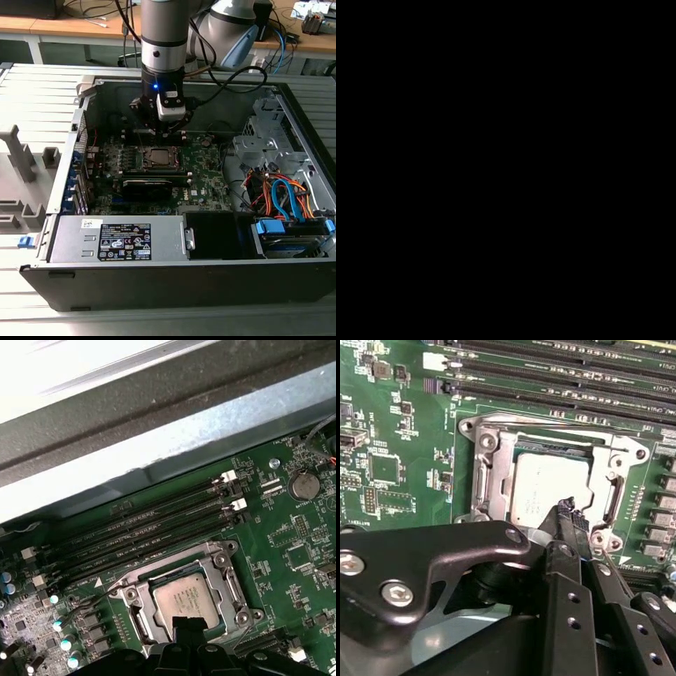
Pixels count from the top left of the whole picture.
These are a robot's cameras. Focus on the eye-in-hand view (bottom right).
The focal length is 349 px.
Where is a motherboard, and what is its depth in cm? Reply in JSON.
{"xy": [390, 417], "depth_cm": 18.2}
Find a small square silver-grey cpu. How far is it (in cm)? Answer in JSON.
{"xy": [544, 491], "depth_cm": 19.1}
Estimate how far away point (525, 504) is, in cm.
19.5
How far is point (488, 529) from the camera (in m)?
0.11
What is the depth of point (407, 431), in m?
0.18
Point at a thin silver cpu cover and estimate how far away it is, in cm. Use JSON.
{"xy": [623, 460], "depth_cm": 18.5}
